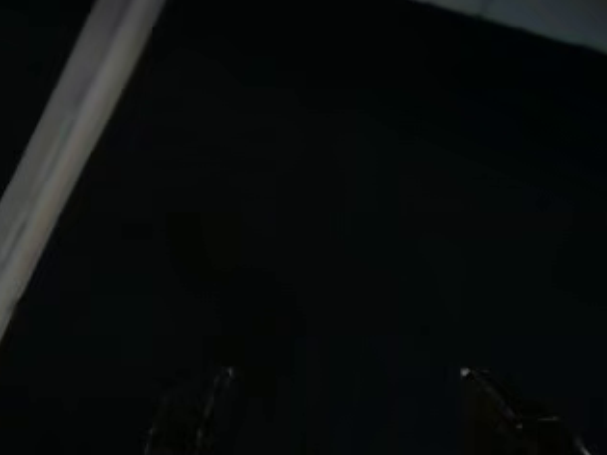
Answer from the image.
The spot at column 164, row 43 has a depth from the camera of 652 mm.
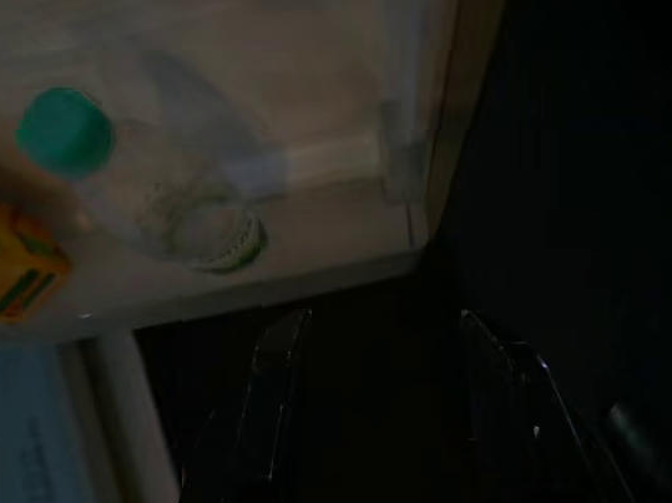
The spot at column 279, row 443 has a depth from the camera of 64 mm.
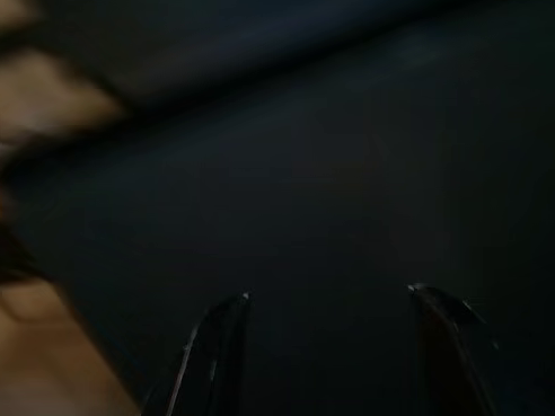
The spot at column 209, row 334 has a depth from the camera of 90 mm.
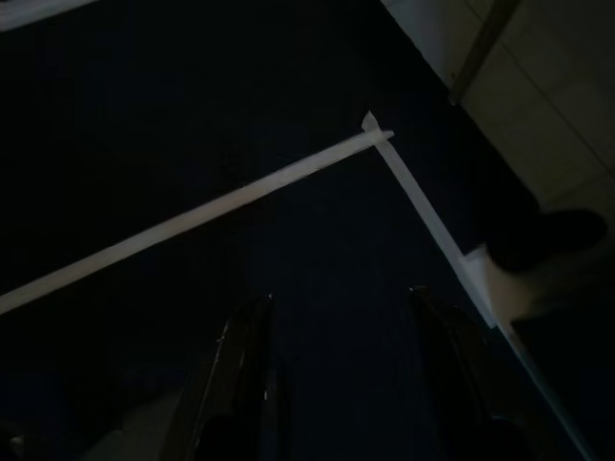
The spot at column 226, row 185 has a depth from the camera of 582 mm.
